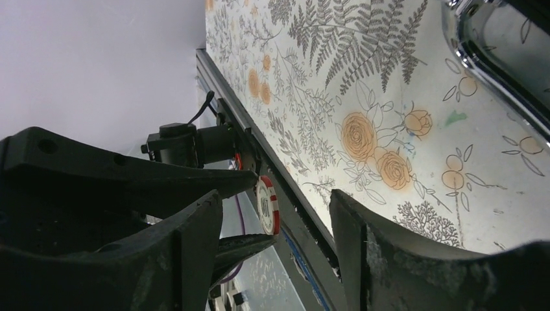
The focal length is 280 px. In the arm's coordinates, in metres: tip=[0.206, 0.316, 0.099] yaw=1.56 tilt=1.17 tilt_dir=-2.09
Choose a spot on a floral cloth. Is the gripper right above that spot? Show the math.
Floral cloth: at (384, 127)
Going straight down, the gripper lands at: (404, 160)
Gap right in the picture ≈ -0.020 m
Gap up in the picture ≈ 0.018 m
Picture right, in the arm's axes = (cos(yaw), sin(yaw)) = (cos(1.56), sin(1.56)) = (0.011, 1.000)
Picture up, in the arm's axes = (-sin(yaw), cos(yaw)) = (-1.000, 0.011)
Move = gap right · picture right + gap up · picture up = -0.020 · (0.011, 1.000) + 0.018 · (-1.000, 0.011) = (-0.018, -0.020) m
Target = tip + move = (0.206, 0.316) + (-0.018, -0.020) = (0.188, 0.296) m
Distance to move = √((-0.018)² + (-0.020)²) = 0.027 m
Lined up (within 0.02 m)? 0.027 ≥ 0.02, so no
